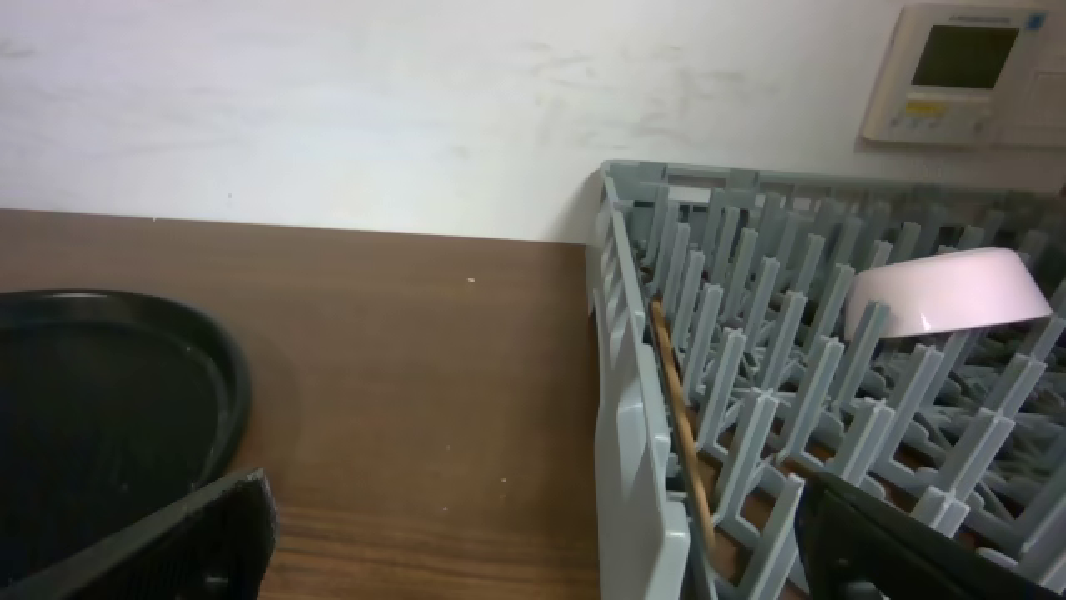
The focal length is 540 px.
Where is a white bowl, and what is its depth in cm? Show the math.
Position in the image: (956, 290)
Endpoints: (938, 256), (948, 330)
Apparent span = √((948 − 938)² + (330 − 256)²) = 75 px
Physical span ≈ 4.8 cm
Depth = focal length × physical span ÷ apparent span = 540 × 4.8 ÷ 75 = 34.6 cm
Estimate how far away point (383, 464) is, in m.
0.324
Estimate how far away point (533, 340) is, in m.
0.452
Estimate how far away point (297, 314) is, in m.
0.466
